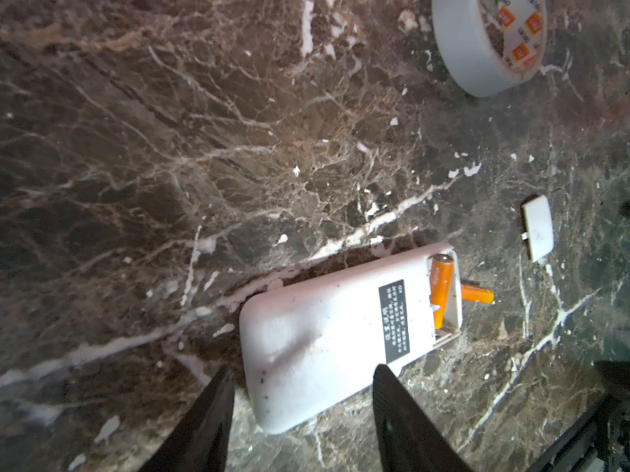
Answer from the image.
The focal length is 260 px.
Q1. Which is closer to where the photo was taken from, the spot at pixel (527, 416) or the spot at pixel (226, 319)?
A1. The spot at pixel (226, 319) is the nearer one.

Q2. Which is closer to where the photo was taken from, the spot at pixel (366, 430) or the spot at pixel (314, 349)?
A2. The spot at pixel (314, 349) is the nearer one.

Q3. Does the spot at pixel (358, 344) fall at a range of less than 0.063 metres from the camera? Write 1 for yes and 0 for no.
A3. 0

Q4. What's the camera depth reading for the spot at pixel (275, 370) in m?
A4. The camera is 0.106 metres from the spot at pixel (275, 370).

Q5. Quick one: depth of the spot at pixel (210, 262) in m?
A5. Roughly 0.109 metres from the viewpoint.

